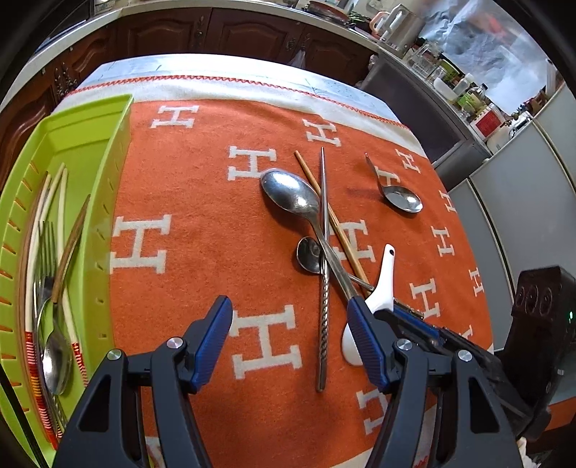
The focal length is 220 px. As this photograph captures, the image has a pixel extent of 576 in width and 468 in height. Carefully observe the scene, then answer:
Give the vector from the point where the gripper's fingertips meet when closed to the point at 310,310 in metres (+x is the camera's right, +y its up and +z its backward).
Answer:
(0.017, -0.013, -0.025)

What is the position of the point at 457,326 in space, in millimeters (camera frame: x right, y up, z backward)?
(218, -105, -206)

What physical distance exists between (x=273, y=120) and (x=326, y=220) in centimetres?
14.3

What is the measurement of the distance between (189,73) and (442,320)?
48.2 cm

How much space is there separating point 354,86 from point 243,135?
3.395 ft

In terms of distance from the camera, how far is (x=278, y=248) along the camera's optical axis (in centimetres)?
16.7

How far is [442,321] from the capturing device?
19.9cm

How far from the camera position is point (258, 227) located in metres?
0.169

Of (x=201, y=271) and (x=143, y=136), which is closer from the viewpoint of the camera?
(x=201, y=271)

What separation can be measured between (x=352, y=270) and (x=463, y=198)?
63.5 cm

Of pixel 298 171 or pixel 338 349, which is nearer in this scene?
pixel 338 349

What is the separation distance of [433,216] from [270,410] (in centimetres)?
31.5

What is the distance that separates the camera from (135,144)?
0.523 ft

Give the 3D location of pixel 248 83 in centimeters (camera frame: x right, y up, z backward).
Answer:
(-5.5, 23.3, -25.6)

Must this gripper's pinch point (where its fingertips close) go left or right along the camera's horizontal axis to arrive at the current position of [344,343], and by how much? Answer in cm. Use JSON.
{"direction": "right", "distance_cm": 4.3}

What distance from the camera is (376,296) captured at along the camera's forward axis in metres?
0.168

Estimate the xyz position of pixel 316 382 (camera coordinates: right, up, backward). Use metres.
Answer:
(0.021, -0.097, -0.133)

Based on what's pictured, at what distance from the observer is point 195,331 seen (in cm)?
8.3

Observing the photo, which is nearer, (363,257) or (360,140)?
(363,257)

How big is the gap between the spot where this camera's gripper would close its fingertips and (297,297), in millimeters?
27

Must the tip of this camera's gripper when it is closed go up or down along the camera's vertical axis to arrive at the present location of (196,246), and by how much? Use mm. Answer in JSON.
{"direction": "up", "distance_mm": 33}

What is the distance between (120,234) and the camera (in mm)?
128

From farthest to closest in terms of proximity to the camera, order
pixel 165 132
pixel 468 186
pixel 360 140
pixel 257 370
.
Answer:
pixel 468 186 > pixel 360 140 > pixel 165 132 > pixel 257 370

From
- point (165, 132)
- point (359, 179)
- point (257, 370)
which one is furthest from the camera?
point (359, 179)

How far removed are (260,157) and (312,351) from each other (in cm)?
17.5

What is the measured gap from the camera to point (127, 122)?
13.4cm

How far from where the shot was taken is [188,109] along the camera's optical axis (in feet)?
0.648
